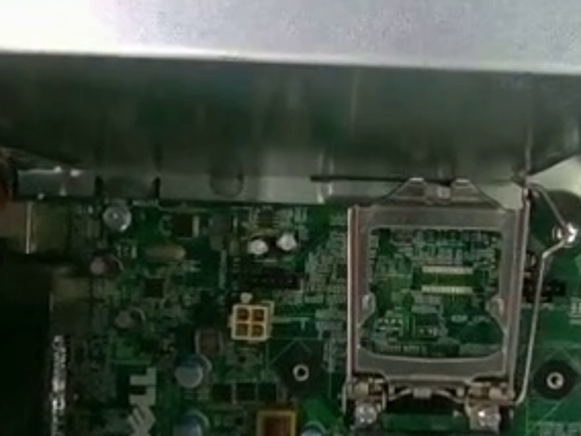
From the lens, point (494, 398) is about 229mm away.
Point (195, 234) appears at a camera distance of 243mm.
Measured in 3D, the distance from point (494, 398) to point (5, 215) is 143mm.
